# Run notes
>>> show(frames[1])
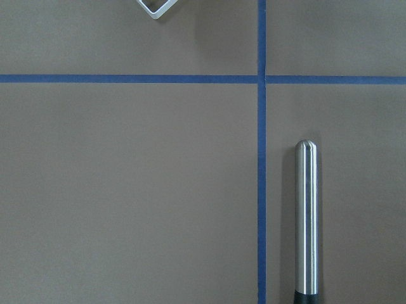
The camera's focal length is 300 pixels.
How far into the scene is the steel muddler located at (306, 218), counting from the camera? 13.4 inches.
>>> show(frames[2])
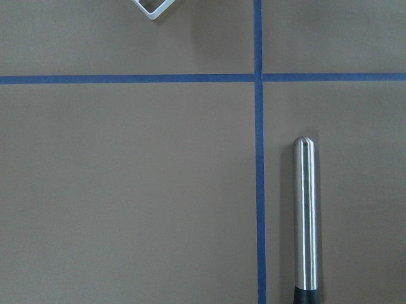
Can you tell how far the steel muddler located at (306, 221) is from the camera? 13.5 inches.
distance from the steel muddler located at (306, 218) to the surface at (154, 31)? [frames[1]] 11.2 inches.
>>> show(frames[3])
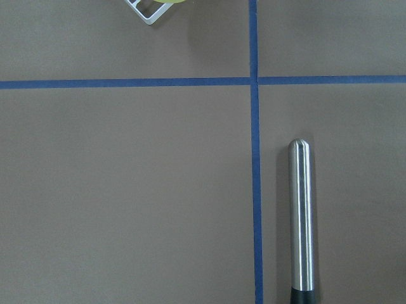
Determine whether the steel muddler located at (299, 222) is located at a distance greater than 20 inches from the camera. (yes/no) No.
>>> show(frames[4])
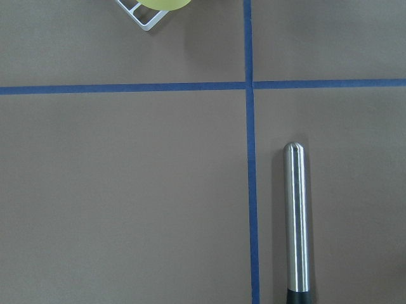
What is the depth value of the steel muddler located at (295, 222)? 13.8 inches.
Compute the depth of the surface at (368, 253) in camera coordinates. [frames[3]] 14.1 inches.
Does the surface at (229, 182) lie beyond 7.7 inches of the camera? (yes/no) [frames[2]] Yes.
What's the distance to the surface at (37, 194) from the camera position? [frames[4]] 14.4 inches.
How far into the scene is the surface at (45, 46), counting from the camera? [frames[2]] 14.2 inches.
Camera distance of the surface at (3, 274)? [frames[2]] 13.8 inches.
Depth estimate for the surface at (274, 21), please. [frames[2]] 14.2 inches.
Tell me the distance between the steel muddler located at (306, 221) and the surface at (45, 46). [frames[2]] 14.8 inches.
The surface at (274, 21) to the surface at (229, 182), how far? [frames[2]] 8.1 inches.
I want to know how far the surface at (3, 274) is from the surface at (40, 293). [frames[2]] 2.0 inches.
